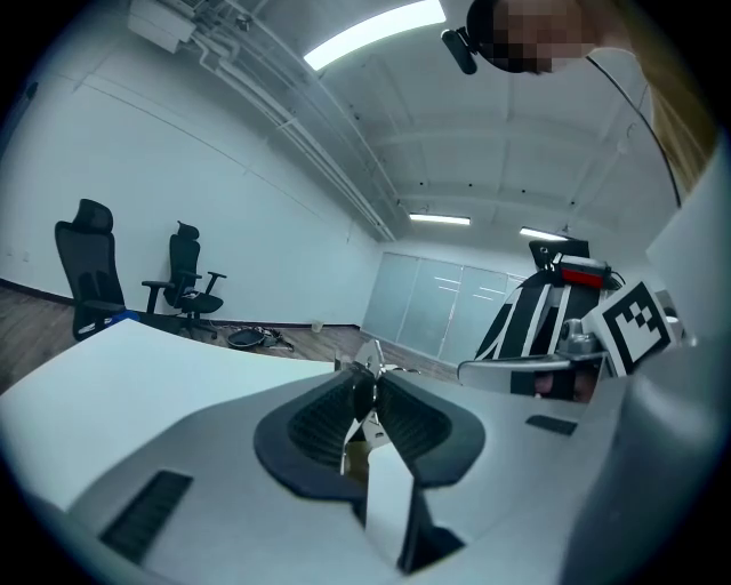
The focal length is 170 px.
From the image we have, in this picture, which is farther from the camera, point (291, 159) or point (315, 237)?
point (315, 237)

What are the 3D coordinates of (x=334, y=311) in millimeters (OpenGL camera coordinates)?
(-689, -496, -3894)

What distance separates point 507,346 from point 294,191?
2990 millimetres

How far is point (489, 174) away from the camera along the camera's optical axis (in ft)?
7.983

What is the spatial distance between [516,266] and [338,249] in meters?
4.095

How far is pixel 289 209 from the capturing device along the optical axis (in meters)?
2.398

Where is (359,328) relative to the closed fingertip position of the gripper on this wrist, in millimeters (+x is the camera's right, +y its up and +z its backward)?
(-150, -1057, -4744)

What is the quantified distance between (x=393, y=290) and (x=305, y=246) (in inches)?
102.31

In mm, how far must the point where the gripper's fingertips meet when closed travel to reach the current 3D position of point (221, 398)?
306

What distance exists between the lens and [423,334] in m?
3.978

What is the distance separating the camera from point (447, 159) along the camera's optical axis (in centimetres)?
254.2

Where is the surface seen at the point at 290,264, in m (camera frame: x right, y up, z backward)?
(-1.201, 0.414, -2.681)

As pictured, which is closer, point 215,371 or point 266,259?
point 215,371

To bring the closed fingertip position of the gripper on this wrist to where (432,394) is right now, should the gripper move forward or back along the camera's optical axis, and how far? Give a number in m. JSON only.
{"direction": "back", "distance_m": 0.039}

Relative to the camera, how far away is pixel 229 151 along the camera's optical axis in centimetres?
141.2

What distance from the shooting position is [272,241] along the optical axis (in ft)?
7.606

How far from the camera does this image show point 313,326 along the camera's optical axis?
3296 millimetres

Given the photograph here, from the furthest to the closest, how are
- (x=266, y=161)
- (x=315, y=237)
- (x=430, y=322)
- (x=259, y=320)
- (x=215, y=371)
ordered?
1. (x=430, y=322)
2. (x=315, y=237)
3. (x=259, y=320)
4. (x=266, y=161)
5. (x=215, y=371)

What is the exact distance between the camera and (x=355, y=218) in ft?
12.327

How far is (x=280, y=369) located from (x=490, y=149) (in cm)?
370.7

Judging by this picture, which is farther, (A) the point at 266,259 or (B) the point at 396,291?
(B) the point at 396,291

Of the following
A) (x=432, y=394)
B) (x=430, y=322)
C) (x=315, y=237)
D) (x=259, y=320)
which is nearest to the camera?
(x=432, y=394)

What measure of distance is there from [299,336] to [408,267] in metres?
3.150

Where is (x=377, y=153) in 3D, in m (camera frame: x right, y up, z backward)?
(0.265, 2.707, -2.899)

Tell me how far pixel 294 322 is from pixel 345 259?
5.703ft

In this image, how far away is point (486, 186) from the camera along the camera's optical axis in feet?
9.037

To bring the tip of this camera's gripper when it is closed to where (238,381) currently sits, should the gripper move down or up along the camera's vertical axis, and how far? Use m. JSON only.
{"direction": "down", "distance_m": 0.133}
